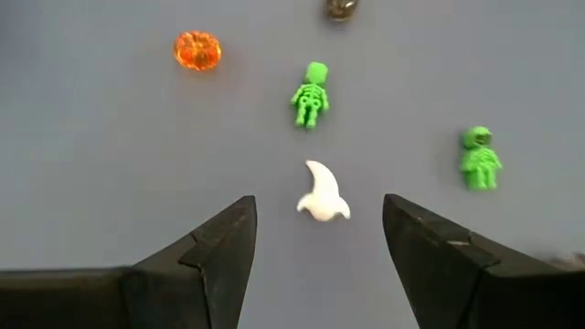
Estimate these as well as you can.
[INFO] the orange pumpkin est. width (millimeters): 23
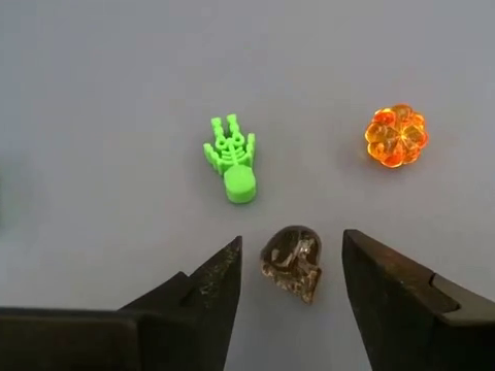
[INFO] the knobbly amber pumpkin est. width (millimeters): 22
